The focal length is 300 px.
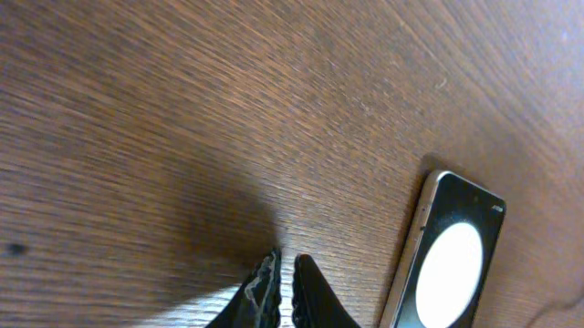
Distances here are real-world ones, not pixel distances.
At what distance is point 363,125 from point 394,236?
5.4cm

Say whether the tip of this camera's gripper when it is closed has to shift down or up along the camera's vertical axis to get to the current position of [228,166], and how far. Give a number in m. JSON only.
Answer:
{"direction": "up", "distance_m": 0.033}

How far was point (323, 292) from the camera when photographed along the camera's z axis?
0.224ft

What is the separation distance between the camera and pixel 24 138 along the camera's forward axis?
6.5cm

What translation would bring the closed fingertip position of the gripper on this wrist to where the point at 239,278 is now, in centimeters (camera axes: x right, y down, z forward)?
(-1.6, 0.3, 0.1)

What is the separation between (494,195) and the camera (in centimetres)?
15.8

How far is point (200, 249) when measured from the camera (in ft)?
0.290

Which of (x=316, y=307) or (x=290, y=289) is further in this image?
(x=290, y=289)

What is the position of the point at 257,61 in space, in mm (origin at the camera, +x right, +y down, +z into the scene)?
(-11, -32, 91)

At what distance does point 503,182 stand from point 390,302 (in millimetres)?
111

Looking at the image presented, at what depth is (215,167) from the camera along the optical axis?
0.288 ft

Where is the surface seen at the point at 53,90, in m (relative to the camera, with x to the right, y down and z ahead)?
(-0.054, -0.017, 0.067)

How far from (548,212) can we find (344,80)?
0.736ft

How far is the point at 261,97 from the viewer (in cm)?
9.3

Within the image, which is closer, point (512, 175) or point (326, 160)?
point (326, 160)

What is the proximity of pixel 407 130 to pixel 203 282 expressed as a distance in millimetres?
101

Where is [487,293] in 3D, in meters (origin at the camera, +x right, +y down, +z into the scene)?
(0.126, 0.083, 0.189)

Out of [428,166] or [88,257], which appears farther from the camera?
[428,166]

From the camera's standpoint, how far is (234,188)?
0.092 metres

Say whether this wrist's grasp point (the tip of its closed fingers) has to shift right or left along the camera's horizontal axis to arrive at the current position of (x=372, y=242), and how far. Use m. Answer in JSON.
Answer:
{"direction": "right", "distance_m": 0.035}

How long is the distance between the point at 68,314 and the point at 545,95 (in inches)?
10.72

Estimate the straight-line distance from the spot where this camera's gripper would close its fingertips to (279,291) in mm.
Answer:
11

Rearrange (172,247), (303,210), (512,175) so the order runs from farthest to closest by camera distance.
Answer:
1. (512,175)
2. (303,210)
3. (172,247)

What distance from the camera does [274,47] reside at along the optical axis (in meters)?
0.093

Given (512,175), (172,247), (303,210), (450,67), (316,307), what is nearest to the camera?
(316,307)

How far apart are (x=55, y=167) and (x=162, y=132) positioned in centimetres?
2.5

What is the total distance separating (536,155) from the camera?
20.2 centimetres
